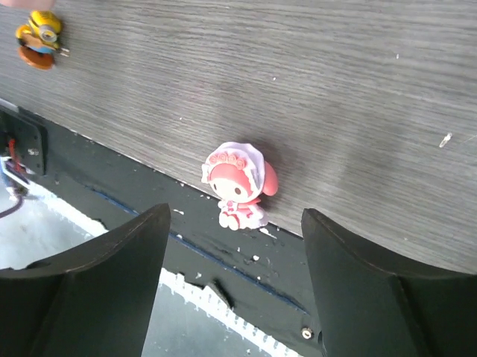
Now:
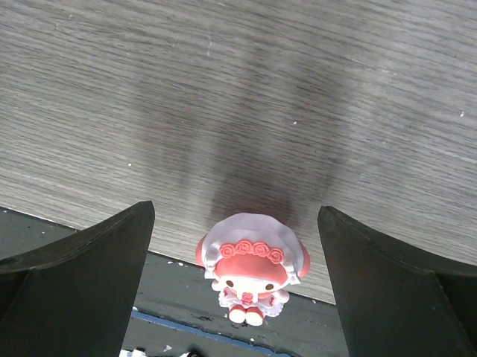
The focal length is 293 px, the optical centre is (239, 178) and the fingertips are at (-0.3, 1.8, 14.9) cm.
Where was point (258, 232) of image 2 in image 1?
[235, 149]
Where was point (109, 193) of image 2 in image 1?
[169, 140]
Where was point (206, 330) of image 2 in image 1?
[225, 263]
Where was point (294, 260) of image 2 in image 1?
[255, 171]
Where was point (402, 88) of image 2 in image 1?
[345, 42]
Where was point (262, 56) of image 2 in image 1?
[251, 35]
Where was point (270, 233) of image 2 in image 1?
[242, 150]
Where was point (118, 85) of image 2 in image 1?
[176, 66]
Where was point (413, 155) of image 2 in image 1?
[363, 95]
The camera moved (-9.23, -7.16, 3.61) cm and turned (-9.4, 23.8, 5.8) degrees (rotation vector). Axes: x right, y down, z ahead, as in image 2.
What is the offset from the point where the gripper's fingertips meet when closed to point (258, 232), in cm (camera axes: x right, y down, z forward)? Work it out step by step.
In image 1: (235, 149)
Lens distortion: small
Corrected for the turn = (235, 149) rotated by (9.4, -23.8, -5.8) degrees = (96, 100)
Shift in x = 96 − 258 = -162 px
Pixels from centre = 96 − 239 = -143 px
Depth = (focal length × move right − pixels from centre × move ahead) / shift = (293 × (-9.23) − (-143) × 3.61) / (-162) = (-2704.39 − (-516.23)) / (-162) = -2188.16 / (-162) = 13.5 cm
Right of the camera = (x − centre x) × depth / focal length = (258 − 239) × 13.5 / 293 = 0.9 cm
Down from the camera = (y − centre y) × depth / focal length = (232 − 178) × 13.5 / 293 = 2.5 cm
Offset = (right, down, depth) − fingertips = (0.9, 2.5, 13.5) − (-0.3, 1.8, 14.9) = (1.2, 0.7, -1.4) cm
If I closed now, would that point be between the fingertips? yes
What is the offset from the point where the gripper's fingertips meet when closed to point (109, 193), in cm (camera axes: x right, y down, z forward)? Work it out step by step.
In image 1: (169, 140)
Lens distortion: small
Corrected for the turn = (169, 140) rotated by (9.4, -23.8, -5.8) degrees = (2, 91)
Shift in x = 2 − 109 = -107 px
Pixels from centre = 2 − 239 = -237 px
Depth = (focal length × move right − pixels from centre × move ahead) / shift = (293 × (-9.23) − (-237) × 3.61) / (-107) = (-2704.39 − (-855.57)) / (-107) = -1848.82 / (-107) = 17.3 cm
Right of the camera = (x − centre x) × depth / focal length = (109 − 239) × 17.3 / 293 = -7.7 cm
Down from the camera = (y − centre y) × depth / focal length = (193 − 178) × 17.3 / 293 = 0.9 cm
Offset = (right, down, depth) − fingertips = (-7.7, 0.9, 17.3) − (-0.3, 1.8, 14.9) = (-7.4, -0.9, 2.4) cm
If I closed now, would that point be between the fingertips? no
